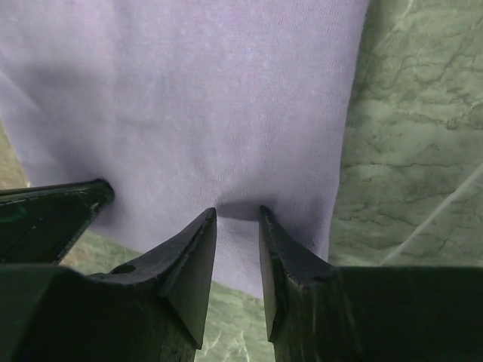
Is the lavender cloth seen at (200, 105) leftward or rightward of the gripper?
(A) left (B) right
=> A
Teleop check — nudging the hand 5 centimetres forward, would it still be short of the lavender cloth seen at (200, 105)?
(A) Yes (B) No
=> B
